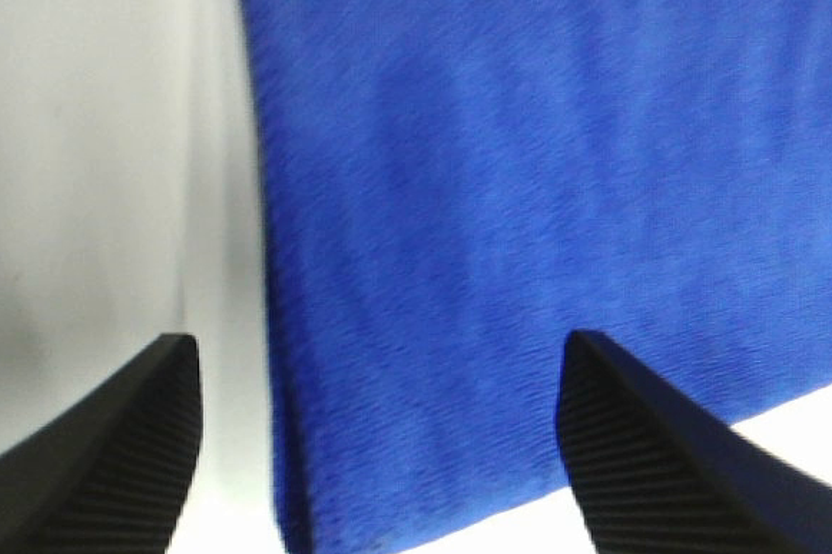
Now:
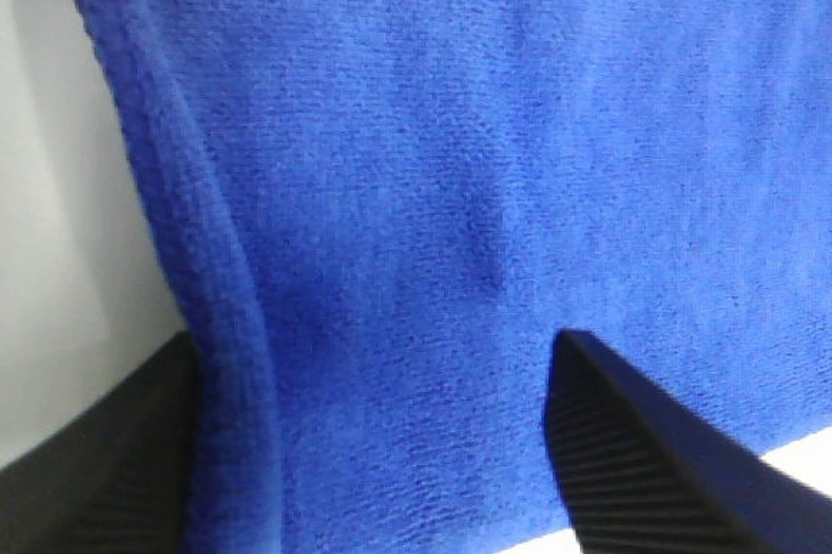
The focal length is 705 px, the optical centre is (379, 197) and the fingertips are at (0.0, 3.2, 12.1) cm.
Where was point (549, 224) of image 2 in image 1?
[618, 213]
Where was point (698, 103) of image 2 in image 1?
[731, 109]
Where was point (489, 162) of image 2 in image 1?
[571, 166]
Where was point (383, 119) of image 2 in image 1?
[494, 138]
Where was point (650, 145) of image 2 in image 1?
[693, 146]
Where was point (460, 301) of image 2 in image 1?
[551, 278]
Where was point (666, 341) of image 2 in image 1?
[712, 306]
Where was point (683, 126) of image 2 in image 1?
[720, 129]
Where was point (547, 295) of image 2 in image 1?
[619, 271]
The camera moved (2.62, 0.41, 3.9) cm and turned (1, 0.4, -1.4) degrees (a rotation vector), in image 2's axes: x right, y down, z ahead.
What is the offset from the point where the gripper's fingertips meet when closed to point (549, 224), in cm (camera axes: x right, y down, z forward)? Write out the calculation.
In image 1: (618, 213)
Lens distortion: small
With the camera's turn undone = (618, 213) rotated by (-1, -0.4, 1.4) degrees = (612, 231)
Parallax in x = 612 - 549 = 63 px
Pixels from centre = 612 - 379 = 233 px
Depth = (focal length * move right - pixels from centre * move ahead) / parallax = (705 * 2.62 - 233 * 3.9) / 63 = (1847.1 - 908.7) / 63 = 938.4 / 63 = 14.9 cm
Right of the camera = (x - centre x) * depth / focal length = (549 - 379) * 14.9 / 705 = 3.6 cm
Down from the camera = (y - centre y) * depth / focal length = (224 - 197) * 14.9 / 705 = 0.6 cm
From the fingertips = (right, down, depth) - fingertips = (3.6, 0.6, 14.9) - (0.0, 3.2, 12.1) = (3.6, -2.6, 2.8) cm
Is that point where the fingertips would close? no
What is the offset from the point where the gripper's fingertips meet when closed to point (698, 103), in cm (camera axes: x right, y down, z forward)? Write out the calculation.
In image 1: (731, 109)
Lens distortion: small
With the camera's turn undone = (731, 109) rotated by (-1, -0.4, 1.4) degrees = (726, 130)
Parallax in x = 726 - 698 = 28 px
Pixels from centre = 726 - 379 = 347 px
Depth = (focal length * move right - pixels from centre * move ahead) / parallax = (705 * 2.62 - 347 * 3.9) / 28 = (1847.1 - 1353.3) / 28 = 493.8 / 28 = 17.6 cm
Right of the camera = (x - centre x) * depth / focal length = (698 - 379) * 17.6 / 705 = 8.0 cm
Down from the camera = (y - centre y) * depth / focal length = (103 - 197) * 17.6 / 705 = -2.3 cm
From the fingertips = (right, down, depth) - fingertips = (8.0, -2.3, 17.6) - (0.0, 3.2, 12.1) = (8.0, -5.5, 5.5) cm
Is that point where the fingertips would close? no
